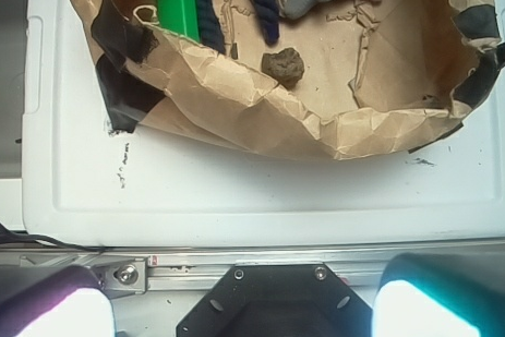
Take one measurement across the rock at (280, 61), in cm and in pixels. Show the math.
Real size ≈ 3.1 cm
Edges: (268, 53), (302, 76)
Size in the image = √((302 - 268)² + (76 - 53)²) = 41 px
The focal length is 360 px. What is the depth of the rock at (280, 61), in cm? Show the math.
Distance from the camera = focal length · real size / size in the image = 360 · 3.1 / 41 = 27.2 cm
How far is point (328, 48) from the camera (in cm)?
29.1
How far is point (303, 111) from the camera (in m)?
0.169
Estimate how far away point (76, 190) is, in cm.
28.8
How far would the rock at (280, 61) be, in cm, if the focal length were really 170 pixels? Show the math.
Distance from the camera = focal length · real size / size in the image = 170 · 3.1 / 41 = 12.9 cm
